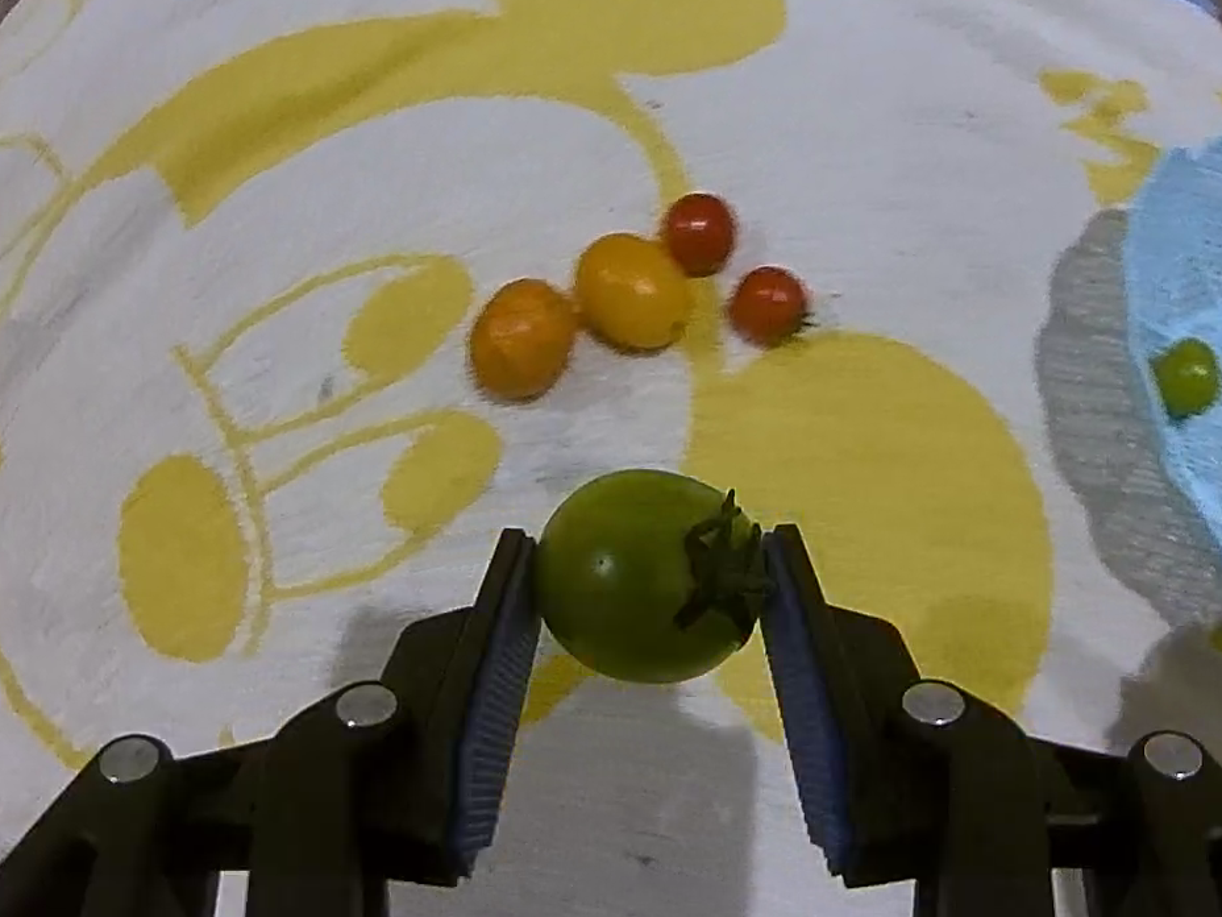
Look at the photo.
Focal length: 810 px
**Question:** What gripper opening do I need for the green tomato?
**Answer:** 3.2 cm

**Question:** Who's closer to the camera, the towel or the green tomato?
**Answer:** The green tomato

